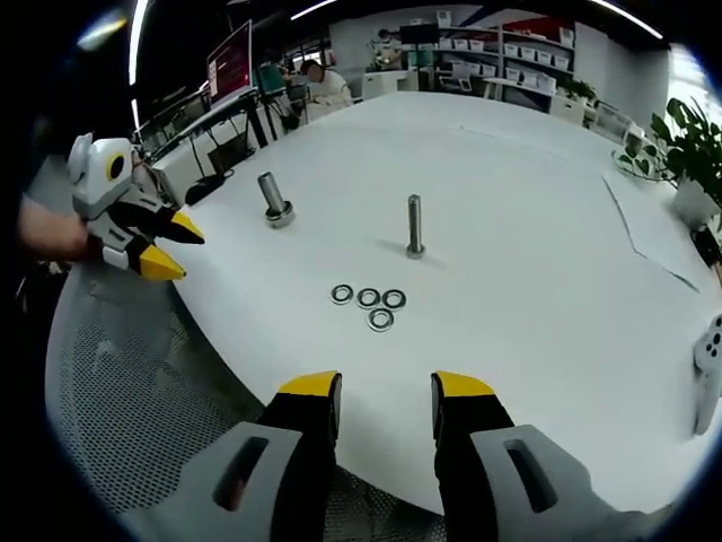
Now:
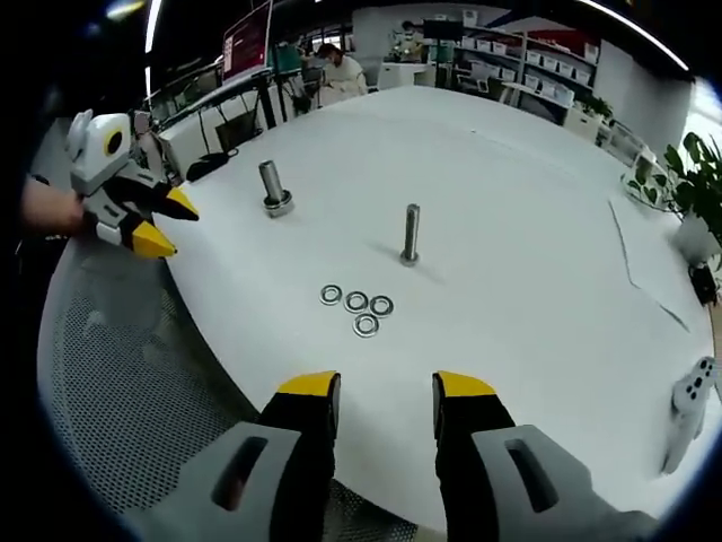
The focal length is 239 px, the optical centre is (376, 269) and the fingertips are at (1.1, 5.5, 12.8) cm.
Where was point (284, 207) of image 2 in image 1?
[286, 217]
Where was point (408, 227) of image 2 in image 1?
[412, 219]
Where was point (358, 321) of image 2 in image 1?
[372, 316]
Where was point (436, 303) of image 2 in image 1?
[446, 291]
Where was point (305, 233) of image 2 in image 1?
[307, 239]
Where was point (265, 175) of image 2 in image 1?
[265, 187]
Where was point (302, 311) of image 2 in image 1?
[312, 315]
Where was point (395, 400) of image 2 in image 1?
[399, 398]
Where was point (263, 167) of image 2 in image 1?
[262, 179]
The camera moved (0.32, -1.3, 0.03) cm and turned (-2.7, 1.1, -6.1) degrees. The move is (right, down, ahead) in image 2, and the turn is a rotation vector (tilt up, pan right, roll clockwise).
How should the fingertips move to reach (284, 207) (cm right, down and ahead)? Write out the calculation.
In image 1: (286, 217)
Lens distortion: small
With the camera's turn undone = (286, 217) rotated by (2.7, -1.1, 6.1) degrees = (286, 195)
Parallax in y = 195 - 207 = -12 px
Pixels from centre = 195 - 269 = -74 px
Depth = (focal length * move down - pixels from centre * move ahead) / parallax = (239 * (-1.3) - (-74) * 0.03) / (-12) = (-310.7 - (-2.22)) / (-12) = -308.48 / (-12) = 25.7 cm
Right of the camera ~ -10.7 cm
Down from the camera ~ -7.3 cm
From the fingertips = (right, down, depth) - fingertips = (-10.7, -7.3, 25.7) - (1.1, 5.5, 12.8) = (-11.8, -12.8, 12.9) cm
Between the fingers? no
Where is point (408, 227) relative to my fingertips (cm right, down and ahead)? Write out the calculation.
In image 1: (412, 219)
Lens distortion: small
With the camera's turn undone = (412, 219) rotated by (2.7, -1.1, 6.1) degrees = (413, 211)
Parallax in y = 211 - 227 = -16 px
Pixels from centre = 211 - 269 = -58 px
Depth = (focal length * move down - pixels from centre * move ahead) / parallax = (239 * (-1.3) - (-58) * 0.03) / (-16) = (-310.7 - (-1.74)) / (-16) = -308.96 / (-16) = 19.3 cm
Right of the camera = (x - centre x) * depth / focal length = (408 - 376) * 19.3 / 239 = 2.6 cm
Down from the camera = (y - centre y) * depth / focal length = (227 - 269) * 19.3 / 239 = -3.4 cm
From the fingertips = (right, down, depth) - fingertips = (2.6, -3.4, 19.3) - (1.1, 5.5, 12.8) = (1.5, -8.9, 6.5) cm
Between the fingers? no
